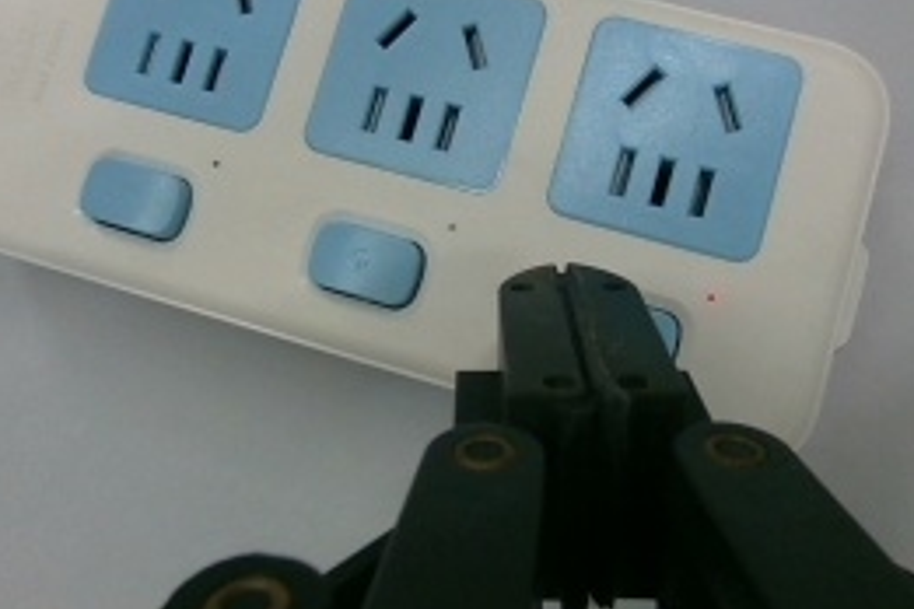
Question: If pixel rows were numbered from the bottom of the photo upward, which of the blue switch at column 362, row 260 or the power strip at column 285, row 124 would sit on a higher-numbered row?
Options: the blue switch | the power strip
Answer: the power strip

Question: Should a rope on the power strip at column 285, row 124 be pulled rightwards to centre it in the frame?
Options: no | yes
Answer: yes

Question: Standing equally far from each, which of the blue switch at column 362, row 260 or the power strip at column 285, row 124 would call for the longer focal length to fill the shot?
Options: the blue switch | the power strip
Answer: the blue switch

Question: Would recording the width of the power strip at column 285, row 124 in place of the width of the blue switch at column 362, row 260 underestimate or overestimate the true width of the blue switch at column 362, row 260?
Options: underestimate | overestimate
Answer: overestimate

